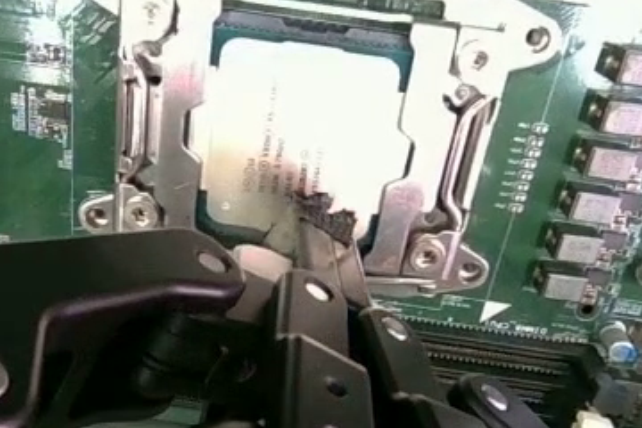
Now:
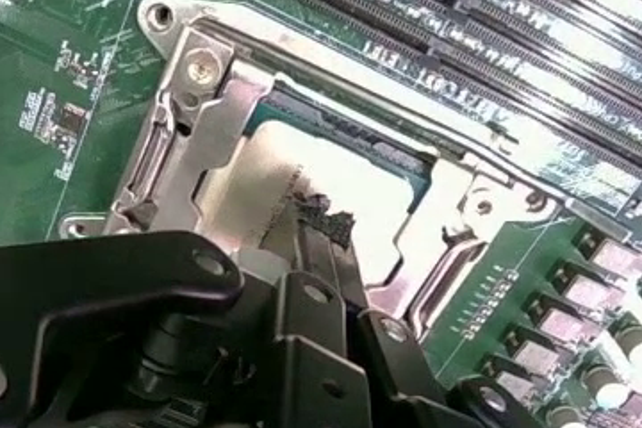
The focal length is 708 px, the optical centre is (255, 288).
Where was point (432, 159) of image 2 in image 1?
[407, 27]
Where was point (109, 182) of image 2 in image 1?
[108, 157]
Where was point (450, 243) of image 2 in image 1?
[458, 112]
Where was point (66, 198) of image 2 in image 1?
[77, 186]
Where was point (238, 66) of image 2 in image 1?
out of view
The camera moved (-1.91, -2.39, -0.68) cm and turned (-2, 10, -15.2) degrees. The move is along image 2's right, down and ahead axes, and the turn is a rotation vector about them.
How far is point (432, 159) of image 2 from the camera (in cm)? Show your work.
Same point in image 1: (407, 27)
Lens distortion: small
With the camera's turn undone = (407, 27) rotated by (2, -10, 15.2) degrees = (348, 39)
Parallax in y = 39 - 159 = -120 px
Pixels from centre = 39 - 288 = -249 px
Depth = (focal length * move down - pixels from centre * move ahead) / parallax = (708 * (-2.39) - (-249) * (-0.68)) / (-120) = (-1692.12 - 169.32) / (-120) = -1861.44 / (-120) = 15.5 cm
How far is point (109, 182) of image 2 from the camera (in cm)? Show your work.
Same point in image 1: (108, 157)
Lens distortion: small
With the camera's turn undone = (108, 157) rotated by (2, -10, 15.2) degrees = (19, 71)
Parallax in y = 71 - 182 = -111 px
Pixels from centre = 71 - 288 = -217 px
Depth = (focal length * move down - pixels from centre * move ahead) / parallax = (708 * (-2.39) - (-217) * (-0.68)) / (-111) = (-1692.12 - 147.56) / (-111) = -1839.68 / (-111) = 16.6 cm
